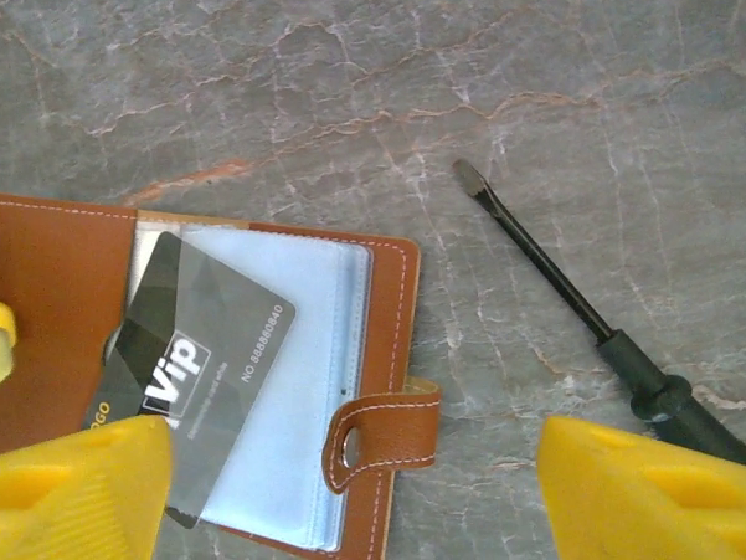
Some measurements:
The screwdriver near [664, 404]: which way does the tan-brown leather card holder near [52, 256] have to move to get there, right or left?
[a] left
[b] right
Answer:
b
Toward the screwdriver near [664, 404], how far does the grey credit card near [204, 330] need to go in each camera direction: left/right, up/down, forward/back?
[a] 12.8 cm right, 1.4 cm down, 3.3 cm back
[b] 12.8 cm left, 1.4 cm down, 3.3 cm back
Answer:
a
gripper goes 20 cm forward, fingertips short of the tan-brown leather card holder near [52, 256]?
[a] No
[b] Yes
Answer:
a
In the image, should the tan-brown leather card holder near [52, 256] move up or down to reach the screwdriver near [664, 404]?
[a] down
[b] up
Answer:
a
